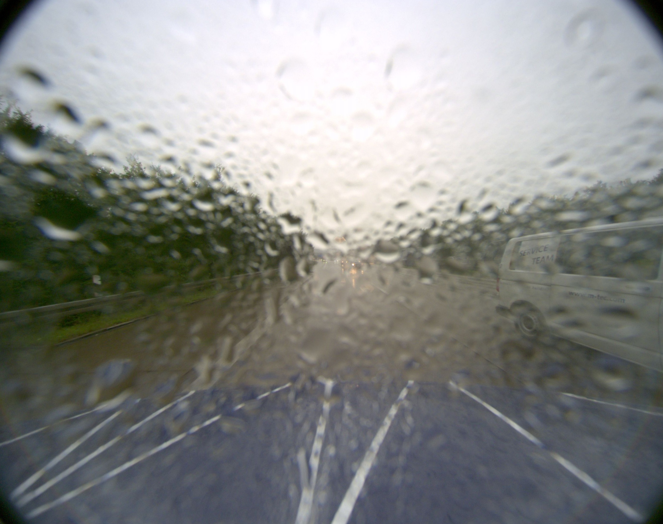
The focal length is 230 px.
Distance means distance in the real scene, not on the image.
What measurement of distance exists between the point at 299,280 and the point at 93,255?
1197 centimetres

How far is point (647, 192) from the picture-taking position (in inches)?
1344

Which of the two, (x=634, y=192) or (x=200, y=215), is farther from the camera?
(x=634, y=192)

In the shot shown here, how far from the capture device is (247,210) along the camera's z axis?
24.7 metres

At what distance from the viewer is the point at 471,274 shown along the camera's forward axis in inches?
222

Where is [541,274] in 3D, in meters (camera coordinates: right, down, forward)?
(3.34, 0.16, 3.72)

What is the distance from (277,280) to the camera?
866 inches

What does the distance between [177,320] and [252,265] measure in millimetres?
20927

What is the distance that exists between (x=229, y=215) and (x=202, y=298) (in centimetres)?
1153

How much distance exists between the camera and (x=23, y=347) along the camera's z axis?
14.9 ft

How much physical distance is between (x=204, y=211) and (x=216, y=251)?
12.5 ft

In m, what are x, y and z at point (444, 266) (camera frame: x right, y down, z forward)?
(11.42, 0.21, 23.70)

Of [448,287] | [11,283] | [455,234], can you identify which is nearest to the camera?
[11,283]

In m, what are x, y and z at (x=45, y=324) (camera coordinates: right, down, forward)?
(-5.95, 1.24, 4.83)

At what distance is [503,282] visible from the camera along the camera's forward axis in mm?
4495

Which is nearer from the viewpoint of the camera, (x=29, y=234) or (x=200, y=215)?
(x=29, y=234)

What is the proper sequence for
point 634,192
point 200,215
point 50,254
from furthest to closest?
point 634,192 > point 200,215 > point 50,254

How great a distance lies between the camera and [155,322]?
6.88 metres

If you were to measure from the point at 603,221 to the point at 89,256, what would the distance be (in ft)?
176

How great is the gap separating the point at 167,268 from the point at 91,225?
16.3 ft

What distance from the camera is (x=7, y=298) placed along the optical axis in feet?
23.6

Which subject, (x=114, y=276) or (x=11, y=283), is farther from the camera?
(x=114, y=276)

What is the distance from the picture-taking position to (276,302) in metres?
9.30
